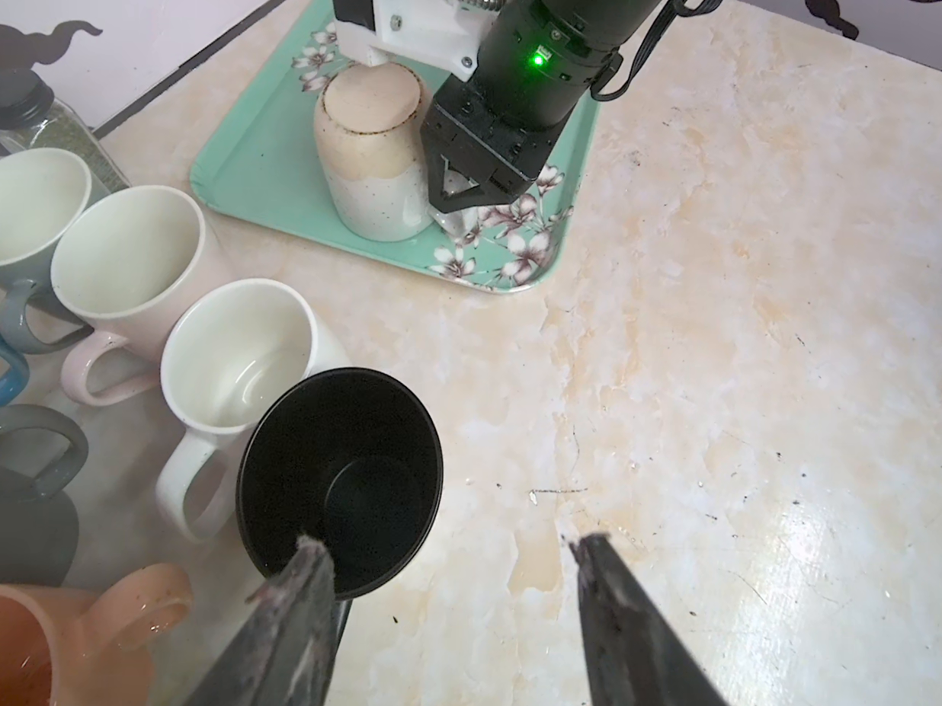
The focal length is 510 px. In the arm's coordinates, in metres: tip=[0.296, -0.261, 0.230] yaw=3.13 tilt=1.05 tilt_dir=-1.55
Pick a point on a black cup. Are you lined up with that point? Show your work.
Black cup: pixel (341, 473)
Where the gripper would land if it went straight down: (464, 619)
Gap right in the picture: about -0.071 m
Gap up in the picture: about 0.070 m
Picture right, in the arm's axes = (cos(yaw), sin(yaw)) = (cos(3.13), sin(3.13)) = (-1.000, 0.012)
Picture up, in the arm's axes = (-sin(yaw), cos(yaw)) = (-0.012, -1.000)
Move = gap right * picture right + gap up * picture up = -0.071 * (-1.000, 0.012) + 0.070 * (-0.012, -1.000) = (0.070, -0.071) m
Goal = tip + move = (0.296, -0.261) + (0.070, -0.071) = (0.366, -0.332) m
Distance to move = sqrt(0.070^2 + (-0.071)^2) = 0.100 m
Lined up (within 0.02 m)? 0.100 >= 0.02, so no
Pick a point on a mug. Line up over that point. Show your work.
Mug: pixel (369, 164)
Where the gripper would land if it went straight down: (464, 619)
Gap right in the picture: about -0.052 m
Gap up in the picture: about 0.231 m
Picture right, in the arm's axes = (cos(yaw), sin(yaw)) = (cos(3.13), sin(3.13)) = (-1.000, 0.012)
Picture up, in the arm's axes = (-sin(yaw), cos(yaw)) = (-0.012, -1.000)
Move = gap right * picture right + gap up * picture up = -0.052 * (-1.000, 0.012) + 0.231 * (-0.012, -1.000) = (0.049, -0.232) m
Goal = tip + move = (0.296, -0.261) + (0.049, -0.232) = (0.345, -0.493) m
Distance to move = sqrt(0.049^2 + (-0.232)^2) = 0.237 m
Lined up before the move (within 0.02 m)? 0.237 >= 0.02, so no
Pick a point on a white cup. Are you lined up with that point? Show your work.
White cup: pixel (238, 355)
Where the gripper would land if it went straight down: (464, 619)
Gap right in the picture: about -0.141 m
Gap up in the picture: about 0.137 m
Picture right, in the arm's axes = (cos(yaw), sin(yaw)) = (cos(3.13), sin(3.13)) = (-1.000, 0.012)
Picture up, in the arm's axes = (-sin(yaw), cos(yaw)) = (-0.012, -1.000)
Move = gap right * picture right + gap up * picture up = -0.141 * (-1.000, 0.012) + 0.137 * (-0.012, -1.000) = (0.139, -0.139) m
Goal = tip + move = (0.296, -0.261) + (0.139, -0.139) = (0.435, -0.400) m
Distance to move = sqrt(0.139^2 + (-0.139)^2) = 0.197 m
Lined up (within 0.02 m)? 0.197 >= 0.02, so no
